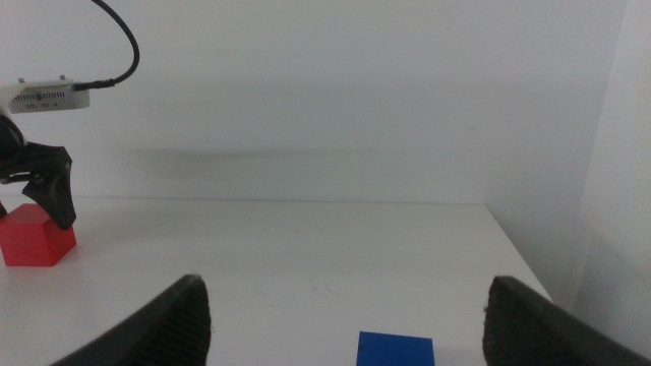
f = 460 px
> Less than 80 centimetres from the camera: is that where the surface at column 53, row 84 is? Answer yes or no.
yes
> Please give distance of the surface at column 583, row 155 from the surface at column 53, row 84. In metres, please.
approximately 0.651 metres
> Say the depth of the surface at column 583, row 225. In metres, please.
approximately 0.645 metres
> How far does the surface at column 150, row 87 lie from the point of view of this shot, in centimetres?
approximately 62.1 centimetres
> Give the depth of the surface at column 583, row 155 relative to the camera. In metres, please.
approximately 0.624 metres
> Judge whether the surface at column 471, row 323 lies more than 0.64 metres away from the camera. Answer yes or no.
no
